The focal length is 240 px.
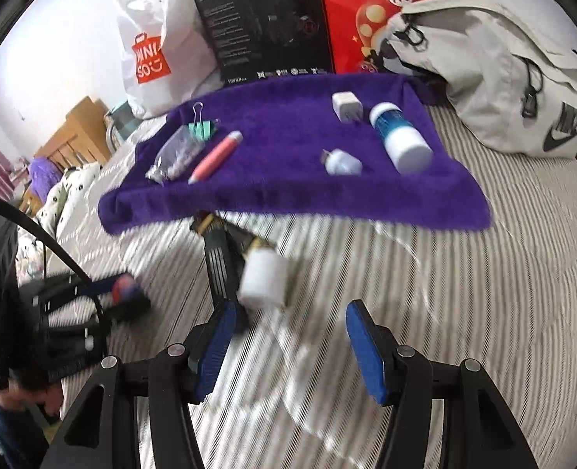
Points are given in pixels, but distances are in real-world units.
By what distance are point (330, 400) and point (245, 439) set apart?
0.200 feet

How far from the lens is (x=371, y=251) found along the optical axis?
16.2 cm

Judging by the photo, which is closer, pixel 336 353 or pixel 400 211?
pixel 336 353

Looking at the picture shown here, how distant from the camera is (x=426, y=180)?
0.455ft

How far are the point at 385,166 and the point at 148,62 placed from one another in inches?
16.89

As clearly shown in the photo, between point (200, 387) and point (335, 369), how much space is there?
0.090 m

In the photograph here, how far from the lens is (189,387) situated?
0.196 ft

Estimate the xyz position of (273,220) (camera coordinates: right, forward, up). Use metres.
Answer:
(-0.012, 0.195, 0.011)

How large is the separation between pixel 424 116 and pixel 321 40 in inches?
8.80

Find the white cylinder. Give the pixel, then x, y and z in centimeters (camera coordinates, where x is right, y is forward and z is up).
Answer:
(264, 277), at (-1.4, 14.1, -2.6)

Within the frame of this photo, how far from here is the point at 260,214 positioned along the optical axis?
200 millimetres

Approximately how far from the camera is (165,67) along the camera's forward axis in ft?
1.001

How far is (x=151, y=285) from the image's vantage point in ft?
0.611

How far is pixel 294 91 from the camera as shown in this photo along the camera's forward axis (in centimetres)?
28.5

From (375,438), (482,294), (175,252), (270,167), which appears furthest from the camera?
(270,167)

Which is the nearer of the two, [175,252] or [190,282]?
[190,282]

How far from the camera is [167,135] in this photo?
28.3 centimetres

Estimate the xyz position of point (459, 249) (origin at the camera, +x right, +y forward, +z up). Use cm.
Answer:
(12.7, 14.5, -1.0)
